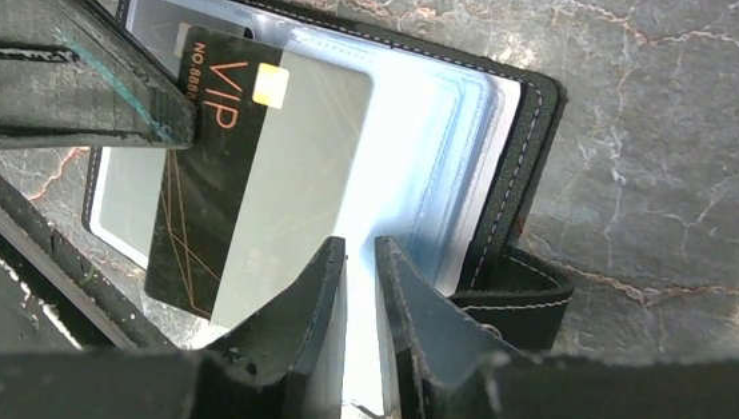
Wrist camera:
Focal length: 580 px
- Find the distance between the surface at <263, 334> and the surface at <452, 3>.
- I'd say 3.9 in.
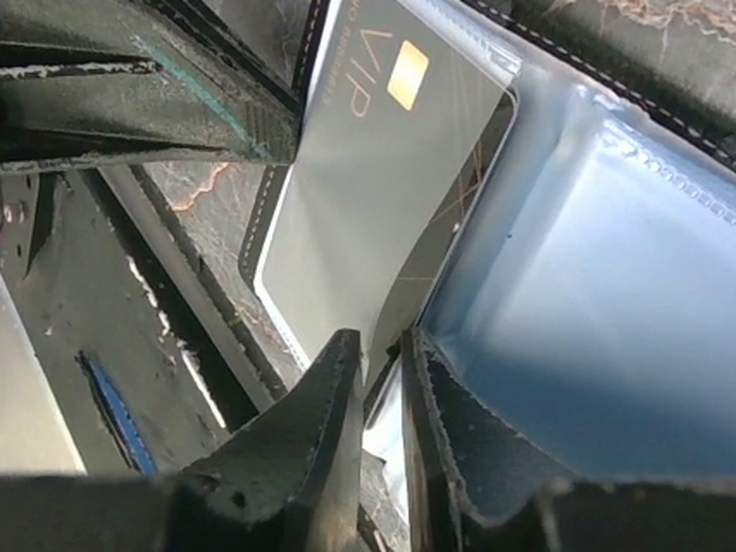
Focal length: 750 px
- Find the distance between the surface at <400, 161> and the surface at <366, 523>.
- I'd say 3.9 in.
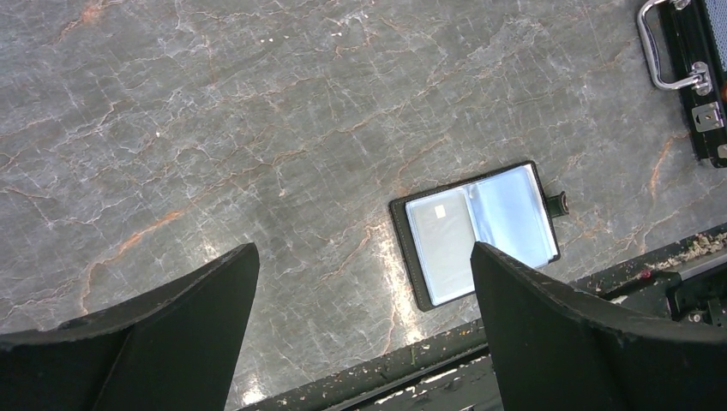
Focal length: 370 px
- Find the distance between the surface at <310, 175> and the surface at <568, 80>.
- I'd say 11.4 in.
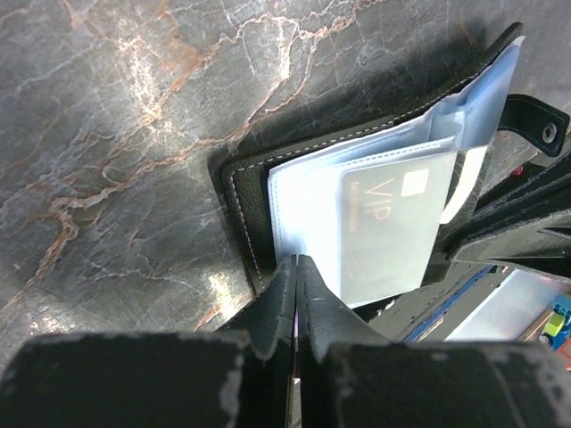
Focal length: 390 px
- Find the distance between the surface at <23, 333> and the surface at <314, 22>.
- I'd say 4.6 in.
